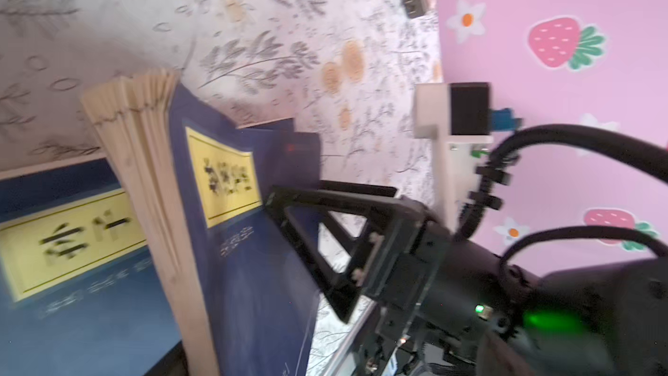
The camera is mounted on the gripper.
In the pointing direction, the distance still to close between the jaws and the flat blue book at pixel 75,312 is 42mm.
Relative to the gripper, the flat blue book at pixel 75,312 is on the left.
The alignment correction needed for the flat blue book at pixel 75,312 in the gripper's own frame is 120mm left and 31mm down.
